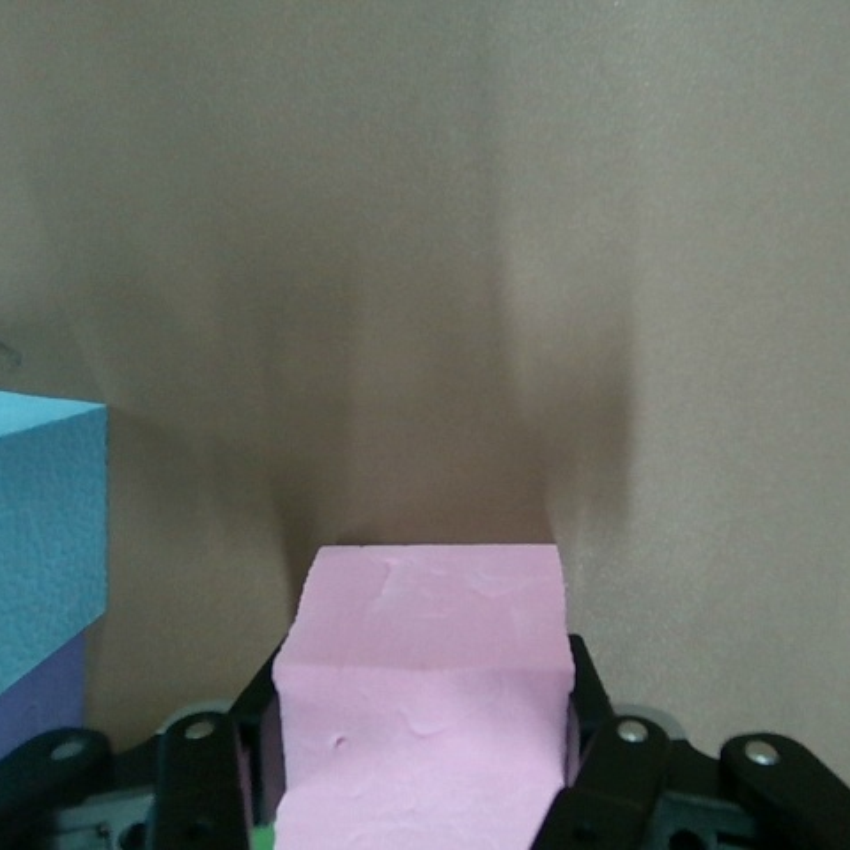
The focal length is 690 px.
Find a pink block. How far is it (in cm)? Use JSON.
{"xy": [425, 663], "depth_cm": 12.9}
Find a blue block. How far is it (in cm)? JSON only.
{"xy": [4, 468], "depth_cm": 14.1}
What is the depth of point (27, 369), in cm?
17.8
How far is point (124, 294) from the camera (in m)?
0.17
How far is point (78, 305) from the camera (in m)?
0.17
